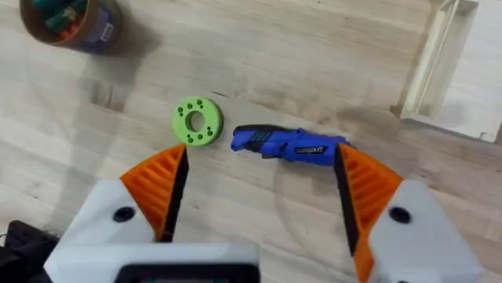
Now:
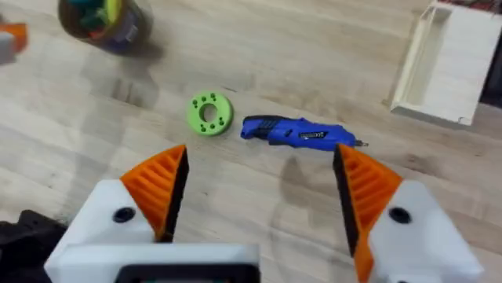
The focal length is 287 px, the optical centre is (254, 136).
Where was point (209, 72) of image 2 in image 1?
[195, 74]
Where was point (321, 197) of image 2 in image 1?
[321, 214]
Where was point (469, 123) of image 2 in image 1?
[492, 139]
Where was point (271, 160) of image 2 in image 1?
[265, 174]
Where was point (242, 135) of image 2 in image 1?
[233, 147]
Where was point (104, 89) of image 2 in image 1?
[83, 93]
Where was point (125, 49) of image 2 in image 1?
[100, 50]
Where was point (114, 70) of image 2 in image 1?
[92, 72]
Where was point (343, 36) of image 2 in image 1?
[347, 31]
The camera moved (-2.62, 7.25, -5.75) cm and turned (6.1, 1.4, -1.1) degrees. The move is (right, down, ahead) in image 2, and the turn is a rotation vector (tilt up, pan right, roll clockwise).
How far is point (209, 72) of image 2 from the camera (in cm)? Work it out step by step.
Same point in image 1: (195, 74)
Lens distortion: small
Corrected for the turn = (195, 74) rotated by (-6.1, -1.4, 1.1) degrees = (190, 104)
Disparity in y = 104 - 72 = 32 px
Pixels from centre = 104 - 136 = -32 px
Depth = (focal length * move down - pixels from centre * move ahead) / disparity = (287 * 7.25 - (-32) * (-5.75)) / 32 = (2080.75 - 184) / 32 = 1896.75 / 32 = 59.3 cm
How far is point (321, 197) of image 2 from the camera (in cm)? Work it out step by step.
Same point in image 1: (321, 214)
Lens distortion: small
Corrected for the turn = (321, 214) rotated by (-6.1, -1.4, 1.1) degrees = (314, 249)
Disparity in y = 249 - 197 = 52 px
Pixels from centre = 249 - 136 = 113 px
Depth = (focal length * move down - pixels from centre * move ahead) / disparity = (287 * 7.25 - 113 * (-5.75)) / 52 = (2080.75 - (-649.75)) / 52 = 2730.5 / 52 = 52.5 cm
